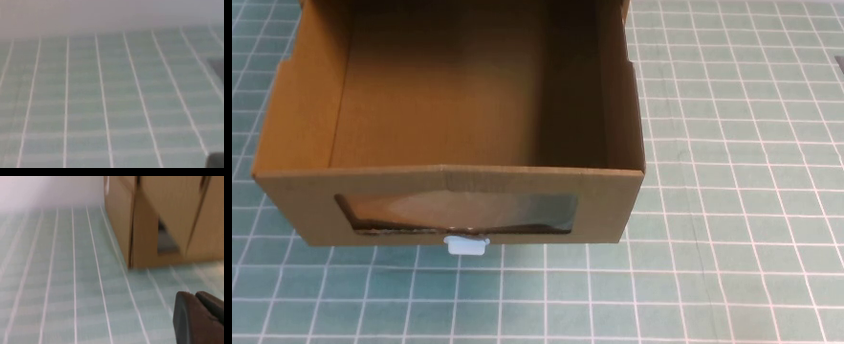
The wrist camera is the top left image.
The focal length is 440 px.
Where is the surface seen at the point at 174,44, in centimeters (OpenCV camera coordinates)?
(10.3, -6.6, 76.7)

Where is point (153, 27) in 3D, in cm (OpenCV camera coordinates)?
(7.4, -10.3, 83.1)

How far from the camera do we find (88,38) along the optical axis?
805 mm

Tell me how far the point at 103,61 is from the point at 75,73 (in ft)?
0.206

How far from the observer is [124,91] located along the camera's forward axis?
61.1cm

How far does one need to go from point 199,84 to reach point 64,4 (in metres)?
0.299

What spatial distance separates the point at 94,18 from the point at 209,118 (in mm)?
343

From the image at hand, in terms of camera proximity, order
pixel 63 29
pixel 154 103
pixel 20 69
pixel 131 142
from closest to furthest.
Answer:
pixel 131 142 → pixel 154 103 → pixel 20 69 → pixel 63 29

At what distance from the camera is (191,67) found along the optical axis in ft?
2.230

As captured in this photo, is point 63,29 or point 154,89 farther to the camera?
point 63,29

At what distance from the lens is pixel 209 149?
0.484 m

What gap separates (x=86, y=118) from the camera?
21.55 inches

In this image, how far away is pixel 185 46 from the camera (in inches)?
29.74

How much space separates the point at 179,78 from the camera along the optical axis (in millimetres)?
647

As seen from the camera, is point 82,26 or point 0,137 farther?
point 82,26

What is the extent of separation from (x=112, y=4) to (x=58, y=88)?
0.798 feet

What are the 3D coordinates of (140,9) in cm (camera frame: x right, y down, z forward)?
(5.0, -13.2, 81.5)

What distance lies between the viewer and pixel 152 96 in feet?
1.956

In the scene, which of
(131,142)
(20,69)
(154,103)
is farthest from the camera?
(20,69)

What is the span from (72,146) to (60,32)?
0.364 metres

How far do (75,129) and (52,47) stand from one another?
0.278 metres

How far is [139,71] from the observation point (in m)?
0.672
